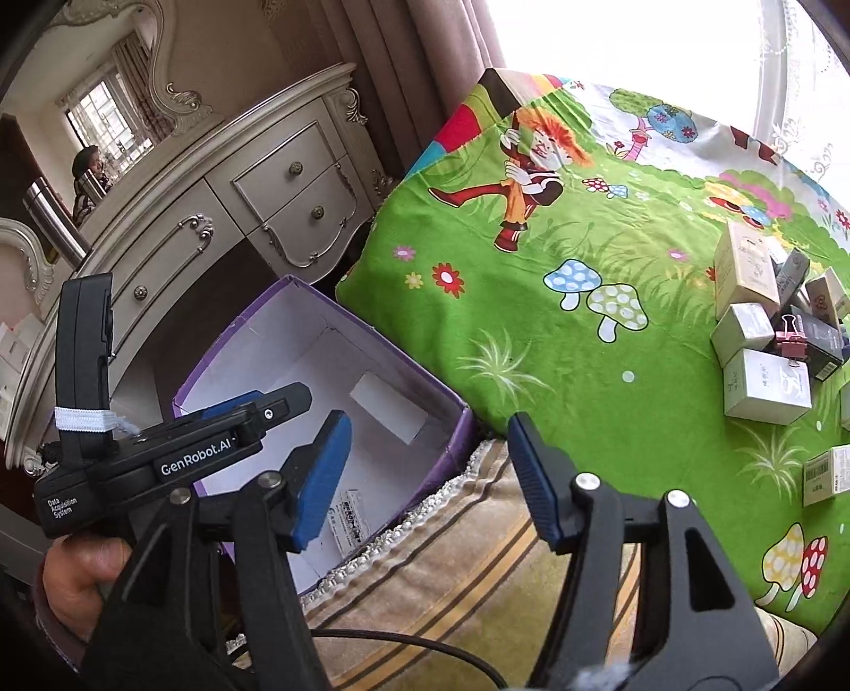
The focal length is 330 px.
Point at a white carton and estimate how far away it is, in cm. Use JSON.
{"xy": [387, 407], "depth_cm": 30.2}
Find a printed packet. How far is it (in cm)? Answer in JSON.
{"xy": [347, 522], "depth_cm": 27.8}
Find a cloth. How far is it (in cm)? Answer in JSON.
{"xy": [530, 346], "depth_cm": 24.9}
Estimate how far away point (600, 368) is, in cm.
22.4
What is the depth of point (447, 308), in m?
0.28
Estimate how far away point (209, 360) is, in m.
0.35
